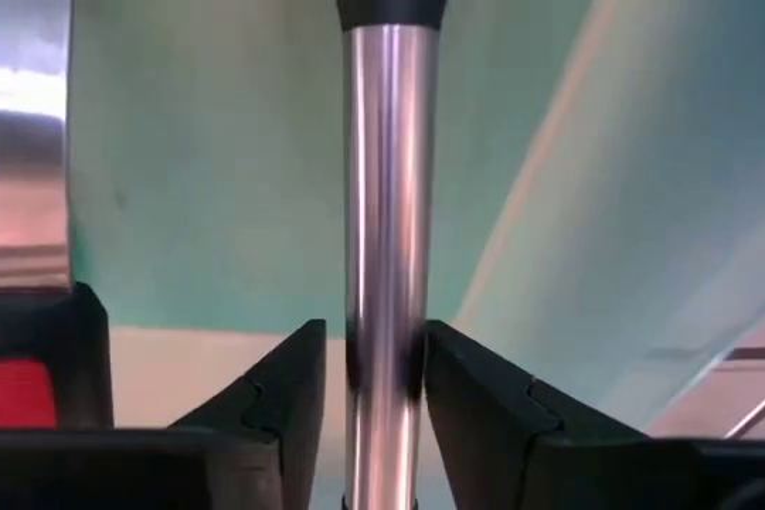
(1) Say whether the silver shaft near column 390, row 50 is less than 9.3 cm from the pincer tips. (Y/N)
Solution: Y
